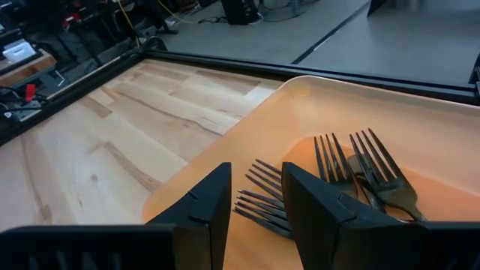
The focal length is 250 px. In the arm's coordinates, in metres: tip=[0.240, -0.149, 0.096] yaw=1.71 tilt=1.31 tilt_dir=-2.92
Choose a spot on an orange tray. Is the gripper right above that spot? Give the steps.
Orange tray: pixel (425, 127)
Going straight down, the gripper lands: below the picture
Error right in the picture ~ 0.111 m
Error up in the picture ~ 0.065 m
Picture right, in the arm's axes = (cos(yaw), sin(yaw)) = (cos(1.71), sin(1.71)) = (-0.139, 0.990)
Picture up, in the arm's axes = (-sin(yaw), cos(yaw)) = (-0.990, -0.139)
Move = error right * picture right + error up * picture up = 0.111 * (-0.139, 0.990) + 0.065 * (-0.990, -0.139) = (-0.080, 0.101) m
Goal = tip + move = (0.240, -0.149) + (-0.080, 0.101) = (0.160, -0.048) m
Distance to move = sqrt((-0.080)**2 + 0.101**2) = 0.129 m
Lined up (within 0.02 m)? 0.129 >= 0.02, so no
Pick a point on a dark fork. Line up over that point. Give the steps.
Dark fork: pixel (394, 190)
Going straight down, the gripper lands: below the picture
Error right in the picture ~ 0.080 m
Error up in the picture ~ 0.043 m
Picture right, in the arm's axes = (cos(yaw), sin(yaw)) = (cos(1.71), sin(1.71)) = (-0.139, 0.990)
Picture up, in the arm's axes = (-sin(yaw), cos(yaw)) = (-0.990, -0.139)
Move = error right * picture right + error up * picture up = 0.080 * (-0.139, 0.990) + 0.043 * (-0.990, -0.139) = (-0.054, 0.073) m
Goal = tip + move = (0.240, -0.149) + (-0.054, 0.073) = (0.186, -0.076) m
Distance to move = sqrt((-0.054)**2 + 0.073**2) = 0.091 m
Already lined up (within 0.02 m)? 0.091 >= 0.02, so no
